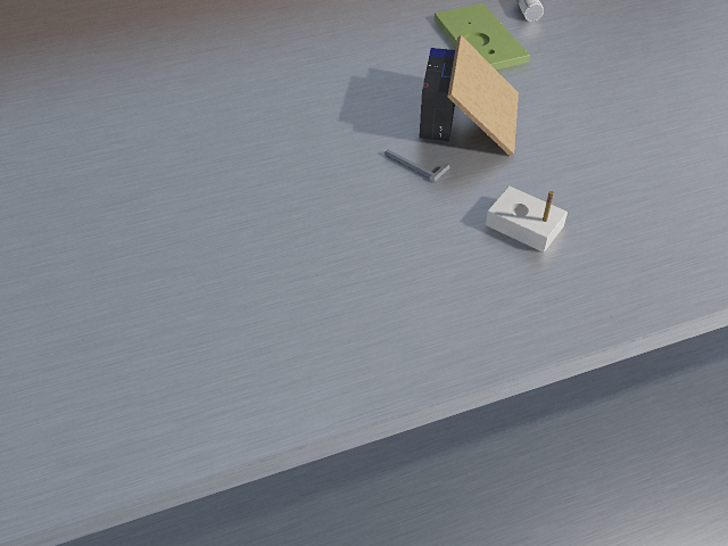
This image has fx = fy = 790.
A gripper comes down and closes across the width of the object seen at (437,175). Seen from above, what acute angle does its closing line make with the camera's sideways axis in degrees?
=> 50 deg.
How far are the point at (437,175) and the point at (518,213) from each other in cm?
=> 10 cm.
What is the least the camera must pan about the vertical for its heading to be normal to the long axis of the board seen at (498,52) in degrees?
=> 69 deg.
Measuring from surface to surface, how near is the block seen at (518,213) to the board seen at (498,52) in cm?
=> 23 cm.
